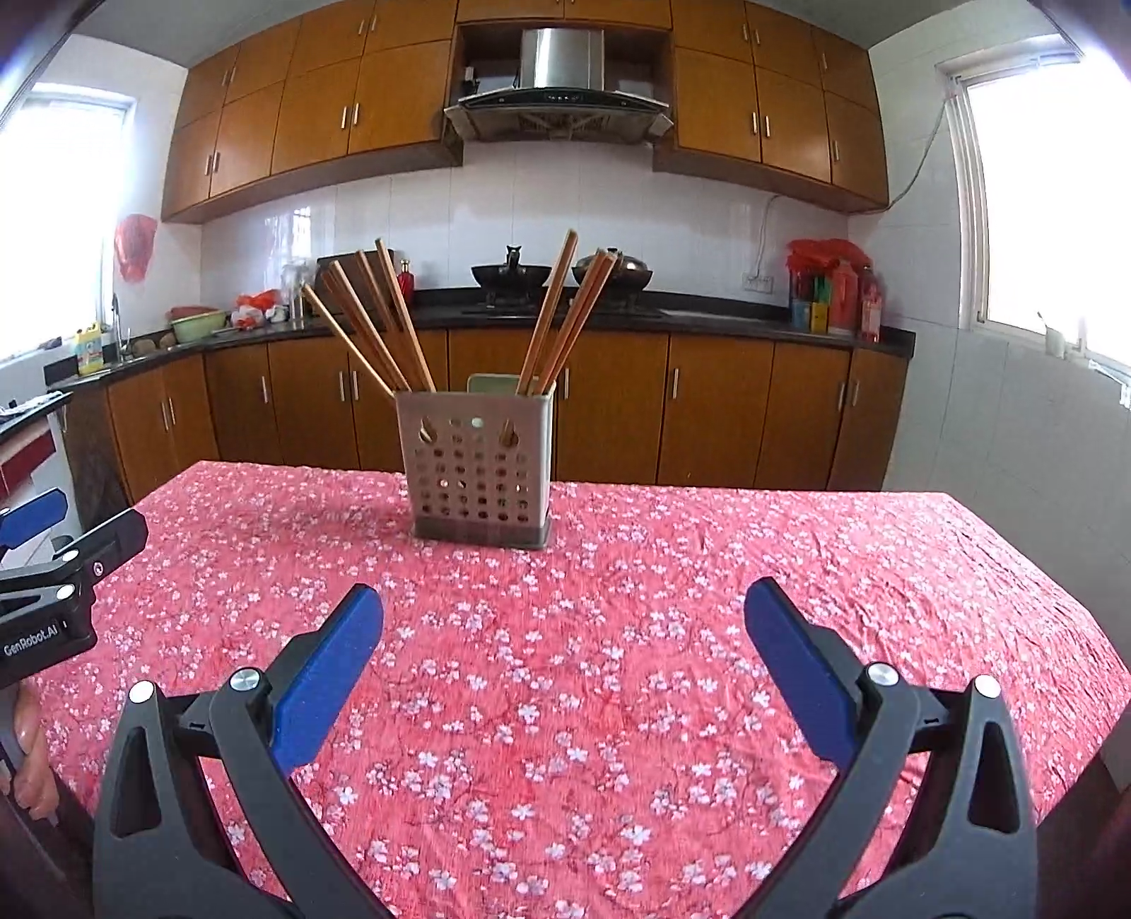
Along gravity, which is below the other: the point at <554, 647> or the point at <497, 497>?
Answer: the point at <554, 647>
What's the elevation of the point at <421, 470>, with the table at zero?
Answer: 7 centimetres
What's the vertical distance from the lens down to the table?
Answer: 23 centimetres
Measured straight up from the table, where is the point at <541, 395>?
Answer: 15 centimetres
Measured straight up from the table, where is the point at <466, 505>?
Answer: 4 centimetres
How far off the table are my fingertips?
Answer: 14 centimetres
